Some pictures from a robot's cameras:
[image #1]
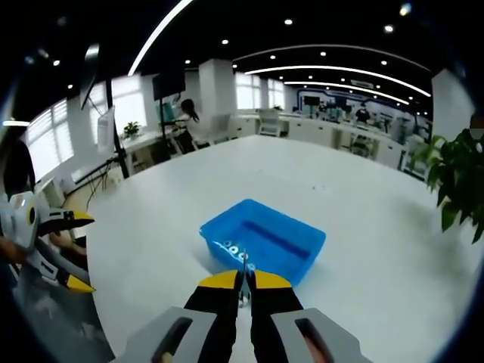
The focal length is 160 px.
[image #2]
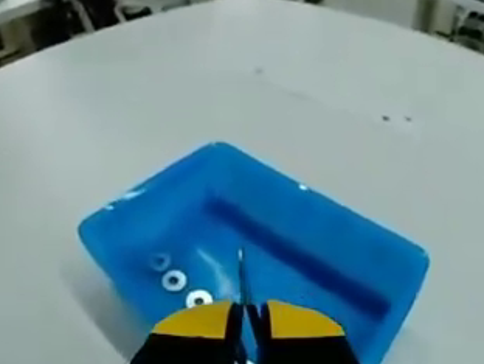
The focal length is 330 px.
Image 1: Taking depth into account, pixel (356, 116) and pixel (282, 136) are 3.40 metres apart.
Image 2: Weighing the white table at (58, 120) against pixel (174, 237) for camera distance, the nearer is pixel (174, 237).
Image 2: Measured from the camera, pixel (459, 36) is 3.19 metres away.
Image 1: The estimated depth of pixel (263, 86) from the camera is 5.07 metres.
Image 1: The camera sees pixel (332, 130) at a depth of 2.10 metres.
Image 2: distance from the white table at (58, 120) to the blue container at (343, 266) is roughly 0.36 metres
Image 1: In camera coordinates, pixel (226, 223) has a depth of 0.28 metres.
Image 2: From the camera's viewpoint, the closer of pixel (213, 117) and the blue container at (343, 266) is the blue container at (343, 266).
